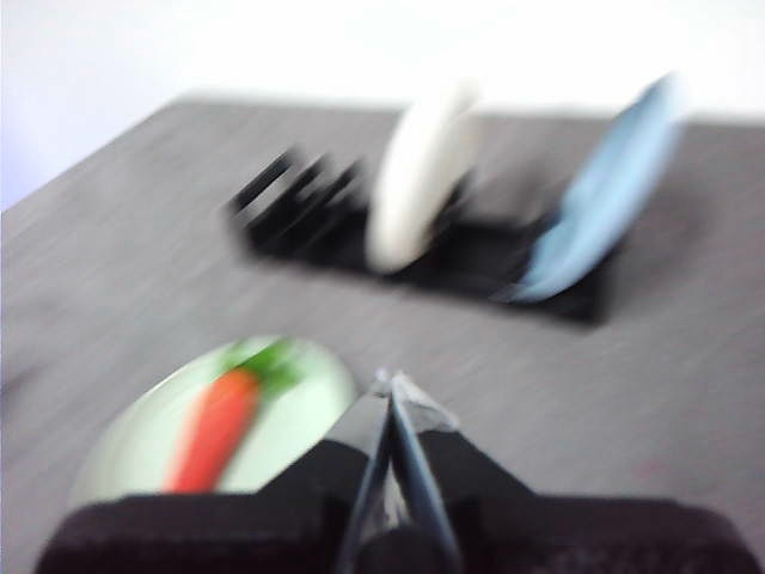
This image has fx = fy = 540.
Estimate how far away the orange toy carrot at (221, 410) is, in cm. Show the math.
True span ≈ 4.6 cm
Endpoints: (202, 396), (246, 430)
Span in pixels = √((246 - 202)² + (430 - 396)²) = 56 px
Depth = focal length · true span / span in pixels = 540 · 4.6 / 56 = 44.4 cm
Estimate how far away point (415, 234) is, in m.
0.494
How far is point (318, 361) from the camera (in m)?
0.500
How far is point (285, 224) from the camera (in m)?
0.617
